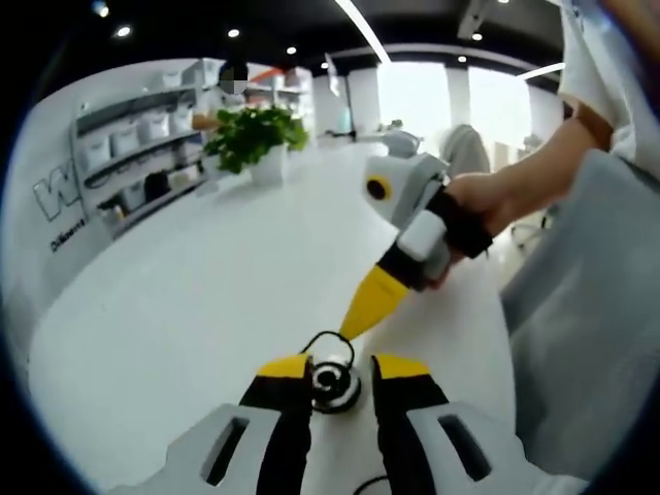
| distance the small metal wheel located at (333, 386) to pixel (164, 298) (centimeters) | 27.9 |
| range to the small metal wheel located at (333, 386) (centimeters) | 12.4 |
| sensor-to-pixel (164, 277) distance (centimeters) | 29.0 |
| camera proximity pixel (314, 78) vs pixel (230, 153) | pixel (230, 153) |
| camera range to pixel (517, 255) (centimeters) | 139.2 |
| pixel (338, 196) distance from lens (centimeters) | 49.9 |
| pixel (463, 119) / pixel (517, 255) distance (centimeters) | 400.5 |
